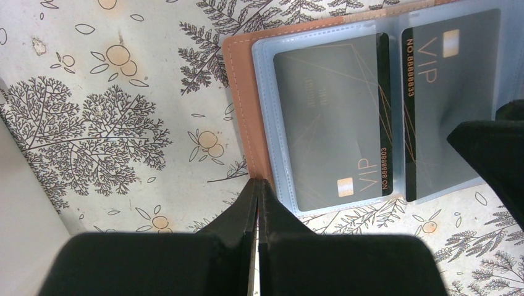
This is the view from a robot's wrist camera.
### From the jaws, how far left or right is the thin credit card located at (450, 47), in centimetres?
right 8.9 cm

### Does the card holder located at (372, 84) lie on the left-hand or right-hand side of the gripper?
right

